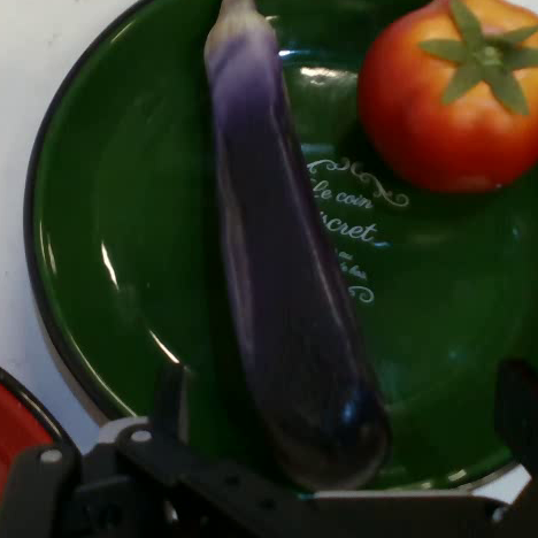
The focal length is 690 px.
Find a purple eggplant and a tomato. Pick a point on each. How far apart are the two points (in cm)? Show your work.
Purple eggplant: pixel (309, 377), depth ≈ 21.5 cm
Tomato: pixel (466, 90), depth ≈ 23.8 cm
Difference across the image ≈ 11.0 cm
Depth difference = 23.8 − 21.5 = 2.3 cm
Total distance = √(difference across the image² + depth difference²) = √(11.0² + 2.3²) = 11.2 cm
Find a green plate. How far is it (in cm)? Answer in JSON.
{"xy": [463, 285], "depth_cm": 27.7}
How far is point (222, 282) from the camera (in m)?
0.28
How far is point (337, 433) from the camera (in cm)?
20.9
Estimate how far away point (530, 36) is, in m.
0.24
